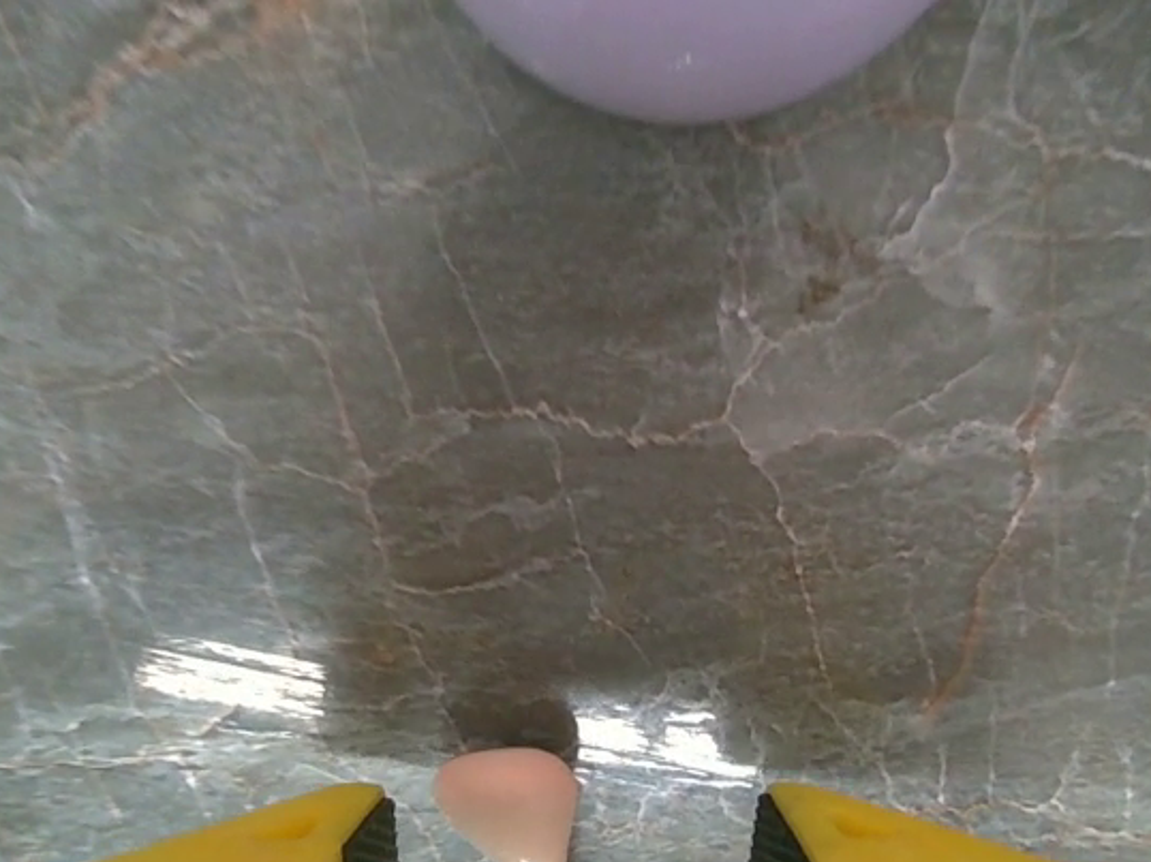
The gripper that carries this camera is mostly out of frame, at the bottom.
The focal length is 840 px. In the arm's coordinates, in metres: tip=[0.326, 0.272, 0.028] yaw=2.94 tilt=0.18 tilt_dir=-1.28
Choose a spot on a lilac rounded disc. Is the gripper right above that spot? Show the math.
Lilac rounded disc: at (692, 33)
Going straight down, the gripper lands at: (574, 820)
Offset right in the image ~ 0.009 m
Offset up in the image ~ 0.076 m
Image right, in the arm's axes = (cos(yaw), sin(yaw)) = (cos(2.94), sin(2.94)) = (-0.980, 0.200)
Image up, in the arm's axes = (-sin(yaw), cos(yaw)) = (-0.200, -0.980)
Move = offset right * image right + offset up * image up = 0.009 * (-0.980, 0.200) + 0.076 * (-0.200, -0.980) = (-0.024, -0.073) m
New position = tip + move = (0.326, 0.272) + (-0.024, -0.073) = (0.302, 0.199) m
Length of the move = sqrt((-0.024)**2 + (-0.073)**2) = 0.077 m
Lined up (within 0.02 m)? 0.077 >= 0.02, so no
